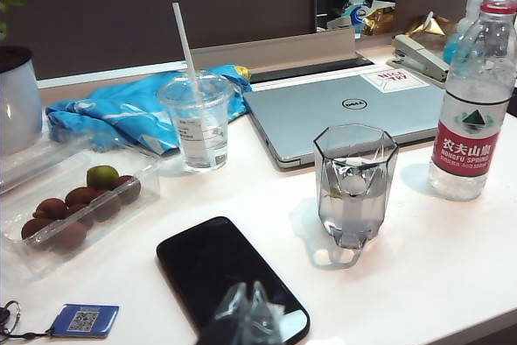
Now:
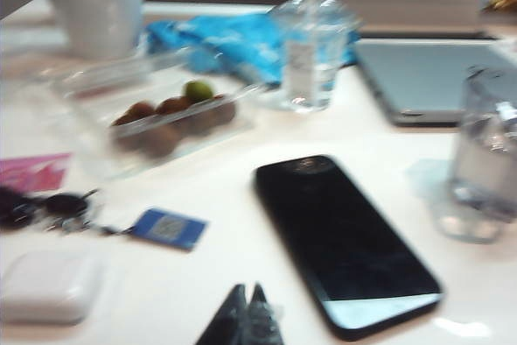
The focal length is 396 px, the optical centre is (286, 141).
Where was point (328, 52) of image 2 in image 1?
[214, 120]
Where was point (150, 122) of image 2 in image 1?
[55, 226]
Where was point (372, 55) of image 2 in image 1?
[259, 105]
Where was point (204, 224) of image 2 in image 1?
[114, 309]
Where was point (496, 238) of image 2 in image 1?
[355, 261]
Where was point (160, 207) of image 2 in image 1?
[74, 303]
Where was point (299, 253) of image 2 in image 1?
[198, 315]
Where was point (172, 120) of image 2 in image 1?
[76, 219]
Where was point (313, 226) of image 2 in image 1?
[209, 287]
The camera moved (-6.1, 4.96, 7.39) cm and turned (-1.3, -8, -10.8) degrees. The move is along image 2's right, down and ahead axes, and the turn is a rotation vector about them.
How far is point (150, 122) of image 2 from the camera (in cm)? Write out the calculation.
Same point in image 1: (55, 226)
Lens distortion: small
Without the rotation = (55, 226) rotated by (1.3, 8, 10.8) degrees = (114, 175)
Shift in y = 175 − 122 = 53 px
Pixels from centre = 175 − 141 = 34 px
Depth = (focal length × move down − pixels from centre × move ahead) ÷ shift = (396 × 4.96 − 34 × 7.39) ÷ 53 = (1964.16 − 251.26) ÷ 53 = 1712.9 ÷ 53 = 32.3 cm
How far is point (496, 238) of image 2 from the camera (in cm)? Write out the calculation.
Same point in image 1: (355, 261)
Lens distortion: small
Without the rotation = (355, 261) rotated by (1.3, 8, 10.8) degrees = (389, 271)
Shift in x = 389 − 496 = -107 px
Pixels from centre = 389 − 286 = 103 px
Depth = (focal length × move right − pixels from centre × move ahead) ÷ shift = (396 × (-6.1) − 103 × 7.39) ÷ (-107) = (-2415.6 − 761.17) ÷ (-107) = -3176.77 ÷ (-107) = 29.7 cm
